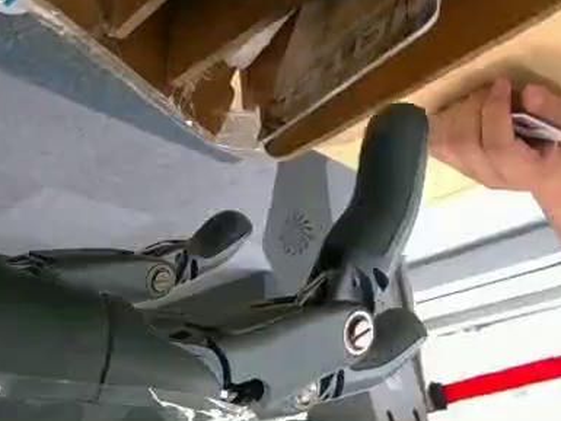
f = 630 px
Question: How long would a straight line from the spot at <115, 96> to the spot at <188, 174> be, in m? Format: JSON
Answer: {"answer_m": 0.50}

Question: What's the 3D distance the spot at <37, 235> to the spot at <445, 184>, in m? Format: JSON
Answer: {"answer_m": 2.15}

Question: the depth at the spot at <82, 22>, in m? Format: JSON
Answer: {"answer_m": 0.18}

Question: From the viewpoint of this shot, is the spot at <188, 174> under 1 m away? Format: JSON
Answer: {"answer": false}

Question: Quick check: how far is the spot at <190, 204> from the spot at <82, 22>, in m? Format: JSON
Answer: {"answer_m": 2.20}

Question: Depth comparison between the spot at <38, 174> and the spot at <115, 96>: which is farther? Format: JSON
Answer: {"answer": "spot at <38, 174>"}

